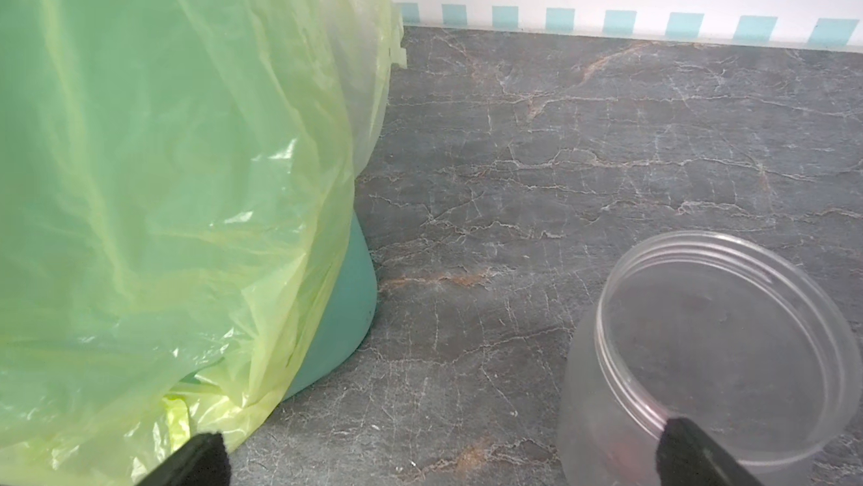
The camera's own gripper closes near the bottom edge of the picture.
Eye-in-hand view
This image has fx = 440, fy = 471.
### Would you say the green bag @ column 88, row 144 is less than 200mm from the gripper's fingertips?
Yes

